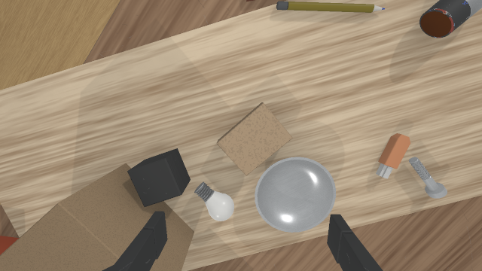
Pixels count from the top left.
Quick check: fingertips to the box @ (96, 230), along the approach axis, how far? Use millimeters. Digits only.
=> 21
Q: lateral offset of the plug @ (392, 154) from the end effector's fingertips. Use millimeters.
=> right: 171
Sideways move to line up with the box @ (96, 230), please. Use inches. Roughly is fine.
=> left: 5
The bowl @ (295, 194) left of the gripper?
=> no
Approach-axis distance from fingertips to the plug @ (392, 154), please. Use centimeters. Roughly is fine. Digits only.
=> 11
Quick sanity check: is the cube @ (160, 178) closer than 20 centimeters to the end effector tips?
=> yes
